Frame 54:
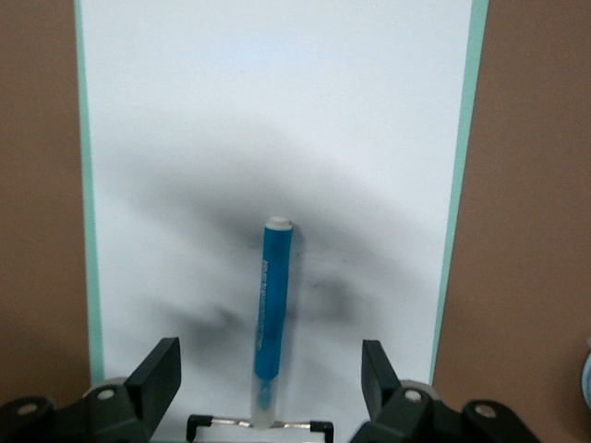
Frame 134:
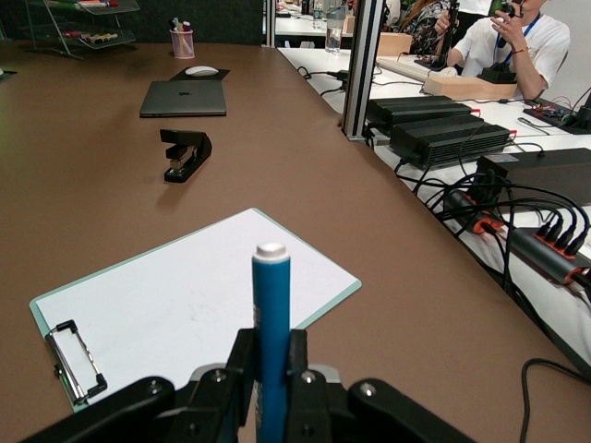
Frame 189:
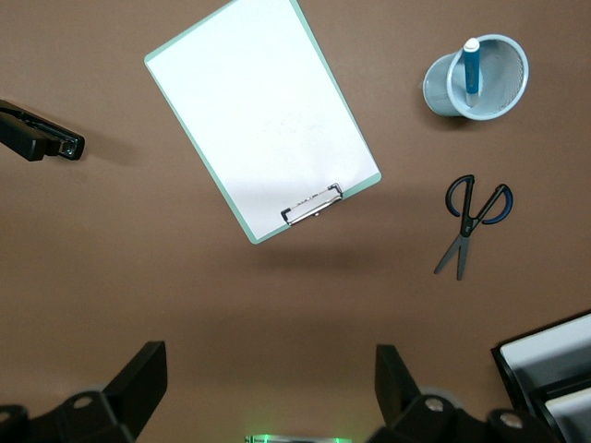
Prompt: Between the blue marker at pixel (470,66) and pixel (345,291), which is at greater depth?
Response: pixel (345,291)

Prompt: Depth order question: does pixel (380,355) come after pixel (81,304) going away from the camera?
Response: No

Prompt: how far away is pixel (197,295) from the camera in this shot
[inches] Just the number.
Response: 23.1

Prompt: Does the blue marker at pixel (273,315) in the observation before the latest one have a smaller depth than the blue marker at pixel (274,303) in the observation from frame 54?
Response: Yes

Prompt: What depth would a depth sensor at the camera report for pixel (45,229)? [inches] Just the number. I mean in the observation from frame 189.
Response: 22.3

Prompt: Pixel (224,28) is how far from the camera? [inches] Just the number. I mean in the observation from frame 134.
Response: 68.4

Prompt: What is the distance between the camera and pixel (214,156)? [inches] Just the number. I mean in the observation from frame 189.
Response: 20.7

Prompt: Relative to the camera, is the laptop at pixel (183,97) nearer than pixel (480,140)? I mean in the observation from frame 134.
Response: No

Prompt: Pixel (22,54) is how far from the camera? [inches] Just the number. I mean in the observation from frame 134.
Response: 53.2

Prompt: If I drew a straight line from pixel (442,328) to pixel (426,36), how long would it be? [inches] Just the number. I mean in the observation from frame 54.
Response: 6.9

